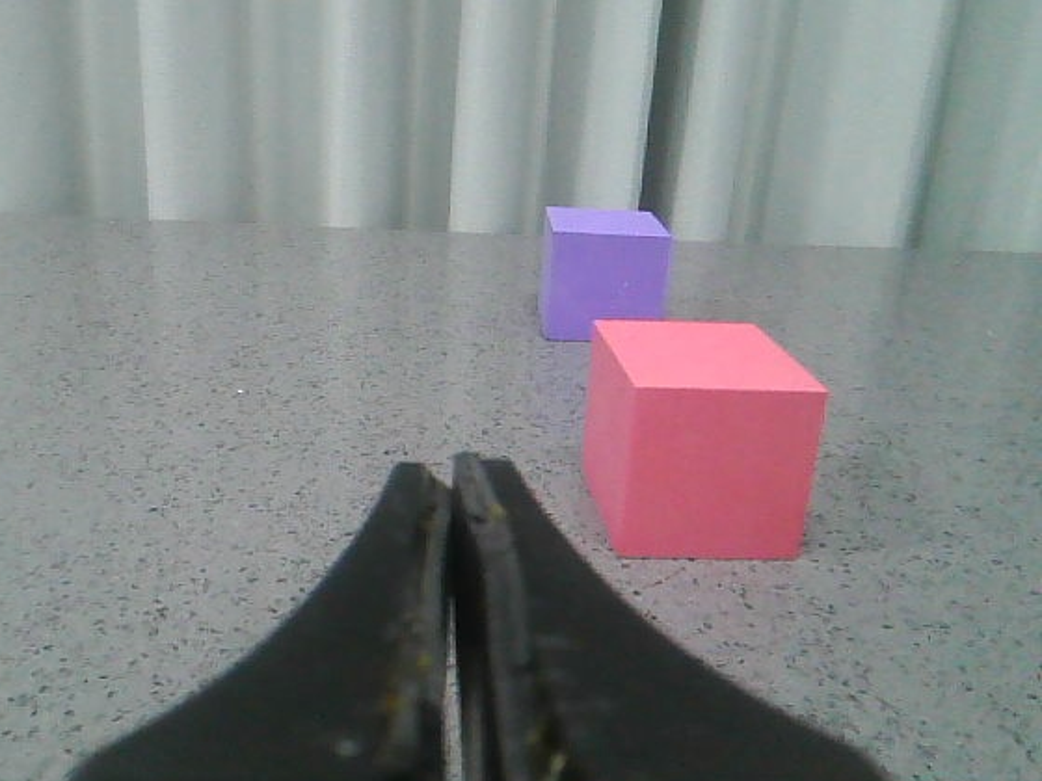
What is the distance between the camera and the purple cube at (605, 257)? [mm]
It's 473 millimetres away.
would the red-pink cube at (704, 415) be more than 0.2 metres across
no
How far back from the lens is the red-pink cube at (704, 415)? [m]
Depth: 0.282 metres.
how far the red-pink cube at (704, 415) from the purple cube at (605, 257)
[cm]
Estimated: 20.0 centimetres.
